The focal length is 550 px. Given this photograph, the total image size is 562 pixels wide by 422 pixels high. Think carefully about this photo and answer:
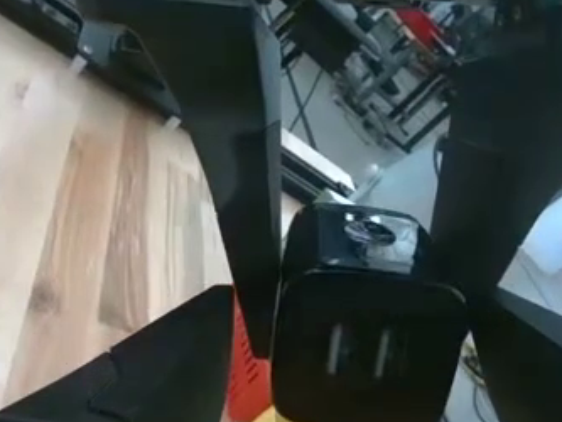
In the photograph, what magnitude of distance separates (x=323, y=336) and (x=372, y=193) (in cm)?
52.5

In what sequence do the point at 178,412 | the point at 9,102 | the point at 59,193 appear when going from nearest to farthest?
the point at 178,412, the point at 59,193, the point at 9,102

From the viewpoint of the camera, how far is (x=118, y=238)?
1.360 feet

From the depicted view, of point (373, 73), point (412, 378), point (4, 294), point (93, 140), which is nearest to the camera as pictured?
point (412, 378)

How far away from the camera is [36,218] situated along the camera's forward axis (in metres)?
0.370

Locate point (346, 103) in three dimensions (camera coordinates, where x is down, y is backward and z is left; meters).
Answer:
(-0.900, -4.574, -0.556)

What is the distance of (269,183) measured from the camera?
103 millimetres

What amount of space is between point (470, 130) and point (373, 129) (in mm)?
4612

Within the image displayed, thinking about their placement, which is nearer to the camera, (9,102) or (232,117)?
(232,117)

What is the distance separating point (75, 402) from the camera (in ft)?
0.201

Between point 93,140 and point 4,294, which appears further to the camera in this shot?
point 93,140

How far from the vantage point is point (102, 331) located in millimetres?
348

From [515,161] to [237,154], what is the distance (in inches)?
1.99

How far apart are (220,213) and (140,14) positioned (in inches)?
1.53

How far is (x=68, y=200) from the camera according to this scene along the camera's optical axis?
40.4 cm

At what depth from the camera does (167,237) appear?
1.500 ft

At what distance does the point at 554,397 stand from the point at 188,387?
52 mm

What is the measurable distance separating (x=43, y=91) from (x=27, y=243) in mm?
171

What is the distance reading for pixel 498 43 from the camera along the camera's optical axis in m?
0.096

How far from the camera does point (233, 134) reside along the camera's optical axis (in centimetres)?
10.0

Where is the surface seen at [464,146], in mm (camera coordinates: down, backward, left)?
(-13, -104, -35)

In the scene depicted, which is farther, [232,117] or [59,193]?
[59,193]

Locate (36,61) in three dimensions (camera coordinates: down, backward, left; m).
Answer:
(-0.132, -0.490, 0.215)
